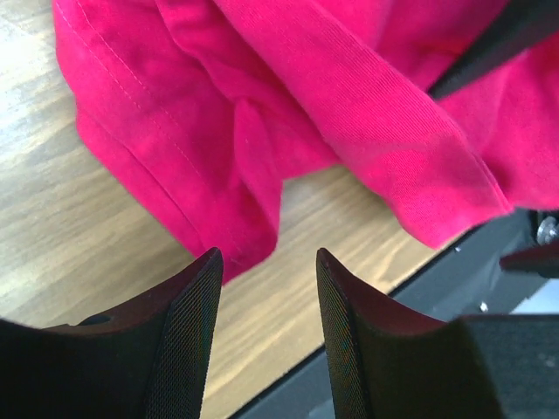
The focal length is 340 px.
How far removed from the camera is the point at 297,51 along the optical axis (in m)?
0.105

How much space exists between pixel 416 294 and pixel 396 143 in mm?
180

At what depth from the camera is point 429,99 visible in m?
0.114

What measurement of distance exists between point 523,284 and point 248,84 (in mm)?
356

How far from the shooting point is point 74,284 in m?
0.150

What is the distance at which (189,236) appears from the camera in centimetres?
16.4

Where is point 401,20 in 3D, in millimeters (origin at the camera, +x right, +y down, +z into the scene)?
(43, -70, 122)

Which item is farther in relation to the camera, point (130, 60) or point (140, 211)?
point (140, 211)

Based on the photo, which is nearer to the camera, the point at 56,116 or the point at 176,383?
the point at 176,383

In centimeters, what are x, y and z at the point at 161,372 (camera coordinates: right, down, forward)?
(-2.7, 3.6, 7.6)

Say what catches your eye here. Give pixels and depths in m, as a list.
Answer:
- shirt [332, 105]: 0.113 m

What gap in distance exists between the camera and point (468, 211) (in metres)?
0.176

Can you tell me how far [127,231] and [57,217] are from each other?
28 millimetres

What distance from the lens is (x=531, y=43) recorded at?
0.109 metres

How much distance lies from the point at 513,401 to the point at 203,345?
0.102 metres

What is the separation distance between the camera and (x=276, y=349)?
0.216m

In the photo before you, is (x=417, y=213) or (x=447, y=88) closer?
(x=447, y=88)

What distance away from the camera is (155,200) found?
15.4cm
